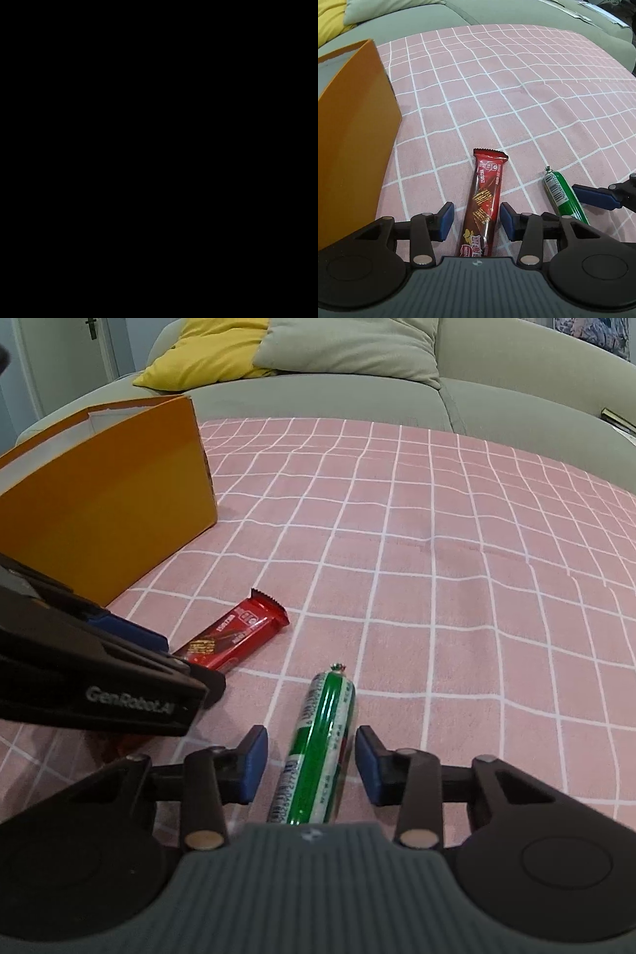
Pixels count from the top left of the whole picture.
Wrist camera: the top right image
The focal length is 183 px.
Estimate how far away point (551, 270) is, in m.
0.051
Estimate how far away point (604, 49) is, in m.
0.542
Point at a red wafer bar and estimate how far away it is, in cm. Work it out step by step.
Pixel: (485, 207)
Edges: (468, 201), (498, 206)
Apparent size = √((498 − 468)² + (206 − 201)²) = 30 px
True size ≈ 2.5 cm
Depth = focal length × true size / apparent size = 183 × 2.5 / 30 = 15.2 cm
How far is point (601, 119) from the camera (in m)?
0.218
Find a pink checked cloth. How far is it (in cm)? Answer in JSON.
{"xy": [525, 98], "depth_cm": 23.0}
